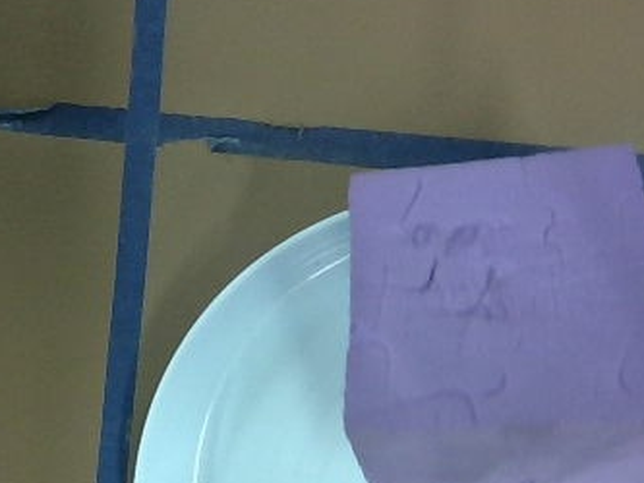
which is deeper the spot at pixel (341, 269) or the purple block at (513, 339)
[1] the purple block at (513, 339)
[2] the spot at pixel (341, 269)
2

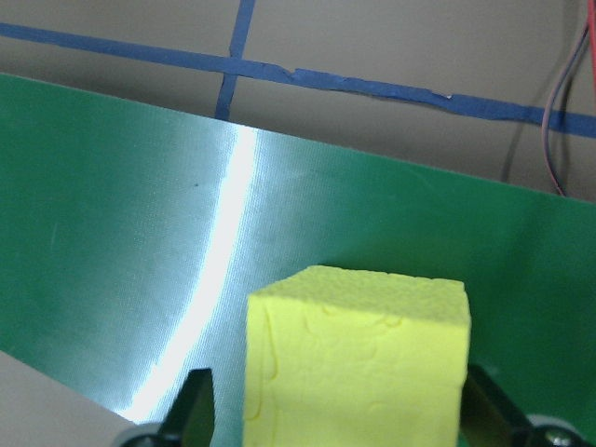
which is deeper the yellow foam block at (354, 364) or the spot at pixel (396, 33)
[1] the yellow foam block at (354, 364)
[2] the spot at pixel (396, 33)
2

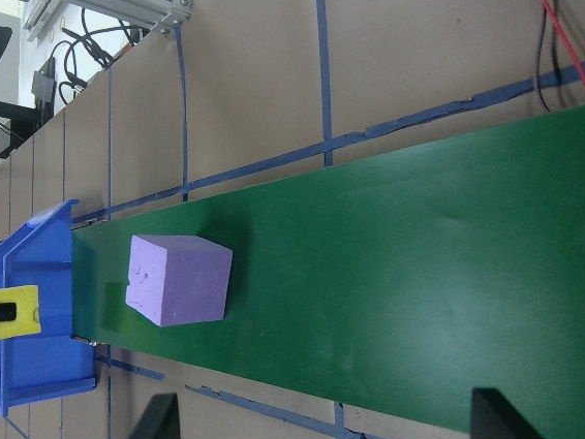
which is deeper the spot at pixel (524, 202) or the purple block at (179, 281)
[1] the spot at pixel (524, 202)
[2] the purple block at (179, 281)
2

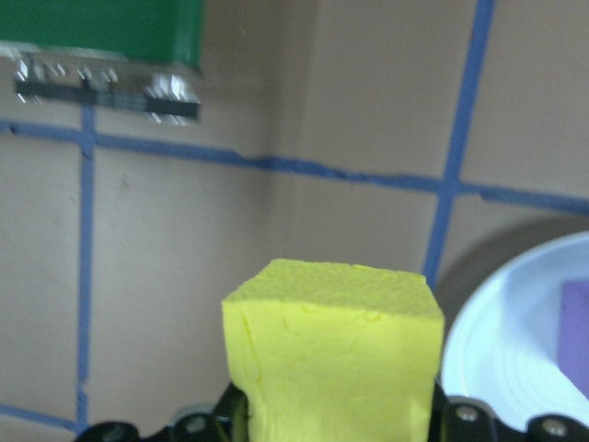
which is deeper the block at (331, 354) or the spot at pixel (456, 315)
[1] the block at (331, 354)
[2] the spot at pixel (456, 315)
2

